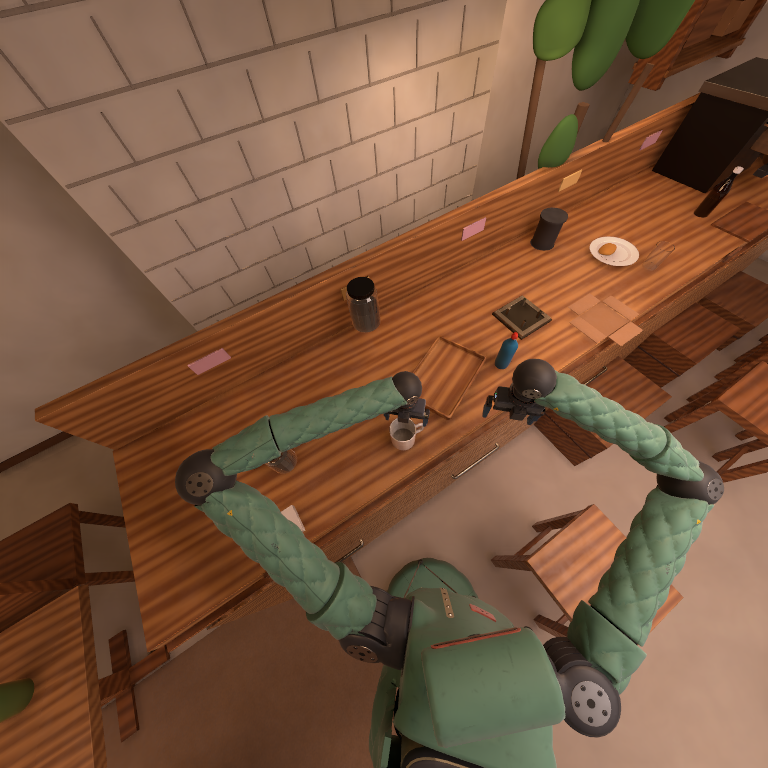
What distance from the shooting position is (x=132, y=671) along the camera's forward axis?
1.674m

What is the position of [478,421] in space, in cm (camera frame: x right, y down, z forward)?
(34.9, 13.9, 112.3)

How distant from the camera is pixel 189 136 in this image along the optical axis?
1.244 m

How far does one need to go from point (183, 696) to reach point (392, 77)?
335.5 centimetres

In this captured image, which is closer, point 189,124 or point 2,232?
point 189,124

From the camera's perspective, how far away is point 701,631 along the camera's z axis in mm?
1616

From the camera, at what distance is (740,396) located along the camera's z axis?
1.525 metres

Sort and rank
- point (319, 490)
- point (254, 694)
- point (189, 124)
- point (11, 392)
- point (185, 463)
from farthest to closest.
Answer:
point (11, 392) > point (254, 694) > point (189, 124) > point (319, 490) > point (185, 463)

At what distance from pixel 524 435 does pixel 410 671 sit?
6.140 ft

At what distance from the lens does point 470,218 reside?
1.319 metres

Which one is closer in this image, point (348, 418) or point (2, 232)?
point (348, 418)

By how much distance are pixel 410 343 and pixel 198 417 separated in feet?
3.006

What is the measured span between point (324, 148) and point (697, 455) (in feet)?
9.818

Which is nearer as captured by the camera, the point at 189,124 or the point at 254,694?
the point at 189,124

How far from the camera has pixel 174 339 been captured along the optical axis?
92.58 inches

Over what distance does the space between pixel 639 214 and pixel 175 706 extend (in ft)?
11.832

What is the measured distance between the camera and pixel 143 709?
1.608m

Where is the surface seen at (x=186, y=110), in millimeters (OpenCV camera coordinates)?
(-771, -1068, 1187)

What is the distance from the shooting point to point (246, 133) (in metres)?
1.336

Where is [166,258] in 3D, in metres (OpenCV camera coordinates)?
(-1.084, -0.625, 1.514)

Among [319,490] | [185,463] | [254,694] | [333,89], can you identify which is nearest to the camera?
[185,463]

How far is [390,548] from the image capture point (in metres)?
1.908

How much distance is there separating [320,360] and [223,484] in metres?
0.742
